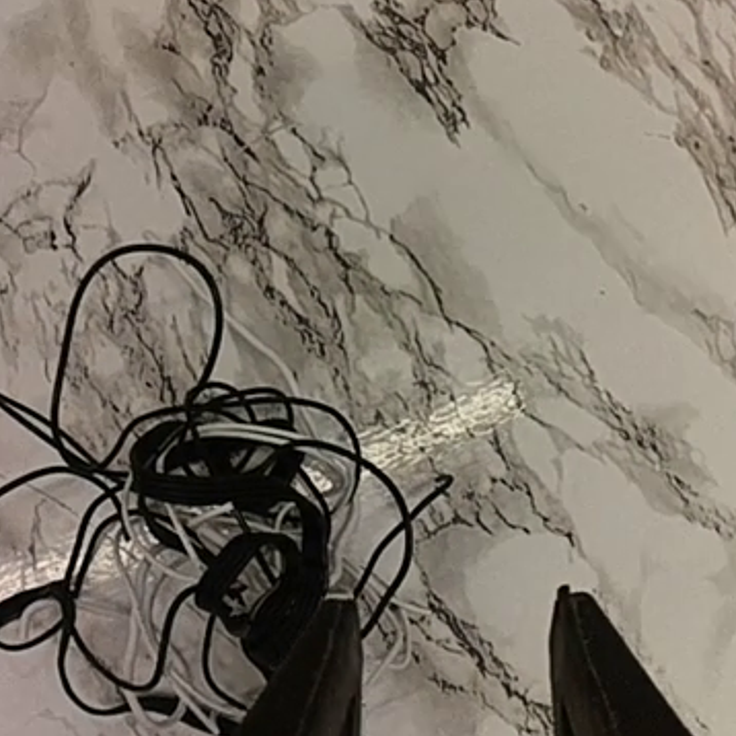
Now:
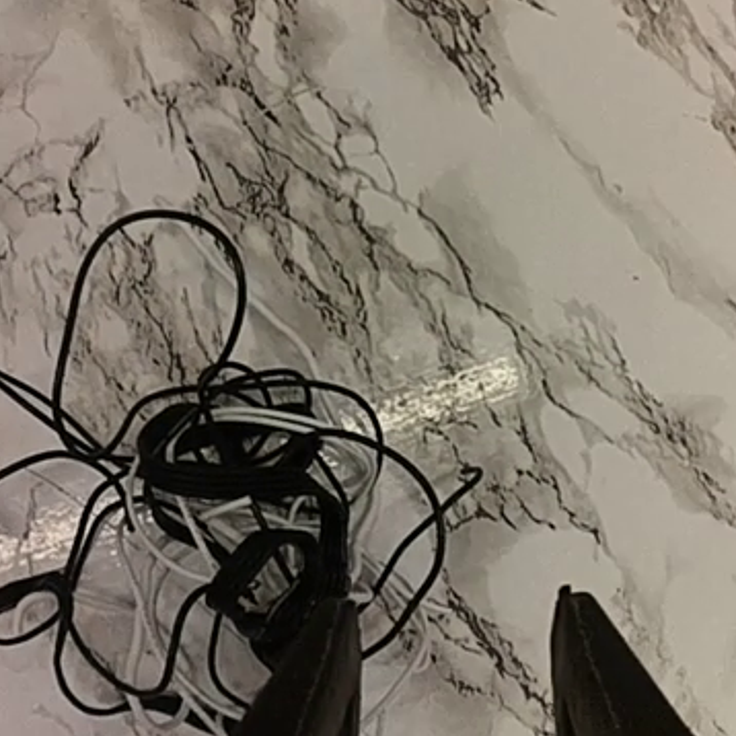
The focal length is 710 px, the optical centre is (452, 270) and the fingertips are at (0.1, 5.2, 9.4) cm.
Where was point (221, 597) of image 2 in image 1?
[208, 598]
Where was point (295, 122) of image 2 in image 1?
[272, 157]
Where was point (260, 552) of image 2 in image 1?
[242, 553]
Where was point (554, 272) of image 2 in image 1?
[522, 290]
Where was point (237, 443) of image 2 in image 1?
[223, 456]
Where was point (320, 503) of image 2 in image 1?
[301, 510]
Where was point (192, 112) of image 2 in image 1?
[176, 151]
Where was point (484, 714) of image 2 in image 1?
[467, 712]
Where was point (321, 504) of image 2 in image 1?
[302, 512]
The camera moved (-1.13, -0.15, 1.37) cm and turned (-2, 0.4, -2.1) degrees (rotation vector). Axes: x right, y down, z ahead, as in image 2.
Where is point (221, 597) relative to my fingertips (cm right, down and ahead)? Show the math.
Match in image 1: (208, 598)
Lens distortion: too large to triangulate
Estimated depth ≈ 14.1 cm
Right of the camera ≈ -5.2 cm
Down from the camera ≈ 7.3 cm
Offset = (right, down, depth) - fingertips = (-5.2, 7.3, 14.1) - (0.1, 5.2, 9.4) = (-5.3, 2.1, 4.7) cm
Would closing now pinch that exact spot? no
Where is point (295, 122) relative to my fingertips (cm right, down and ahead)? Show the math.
Match in image 1: (272, 157)
Lens distortion: small
Corrected for the turn = (272, 157) rotated by (2, -0.4, 2.1) degrees = (270, 125)
Shift in x = 270 - 295 = -25 px
Pixels from centre = 270 - 452 = -182 px
Depth = (focal length · move right - pixels from centre · move ahead) / shift = (710 · (-1.13) - (-182) · 1.37) / (-25) = (-802.3 - (-249.34)) / (-25) = -552.96 / (-25) = 22.1 cm
Right of the camera = (x - centre x) · depth / focal length = (295 - 452) · 22.1 / 710 = -4.9 cm
Down from the camera = (y - centre y) · depth / focal length = (122 - 270) · 22.1 / 710 = -4.6 cm
Offset = (right, down, depth) - fingertips = (-4.9, -4.6, 22.1) - (0.1, 5.2, 9.4) = (-5.0, -9.8, 12.7) cm
Would closing now pinch that exact spot? no
